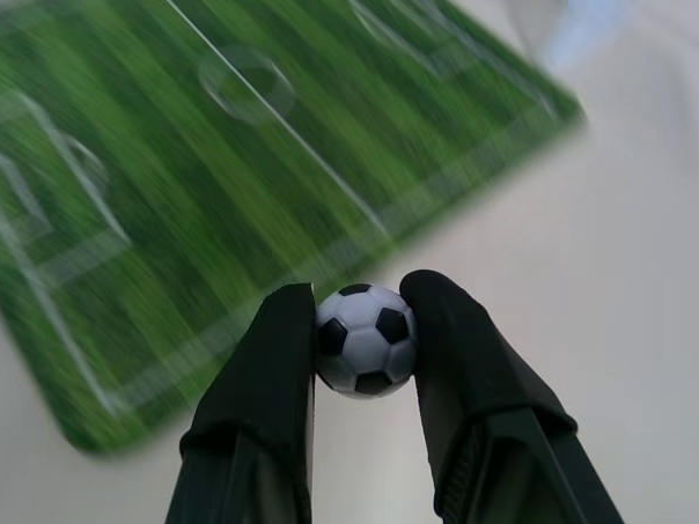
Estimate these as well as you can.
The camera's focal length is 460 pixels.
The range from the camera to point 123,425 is 0.131 m.
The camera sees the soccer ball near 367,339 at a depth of 0.081 m.
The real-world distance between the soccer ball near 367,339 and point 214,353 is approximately 0.076 m.
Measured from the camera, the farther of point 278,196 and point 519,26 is point 519,26.
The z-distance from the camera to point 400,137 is 0.185 m.
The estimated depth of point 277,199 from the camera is 0.166 m.
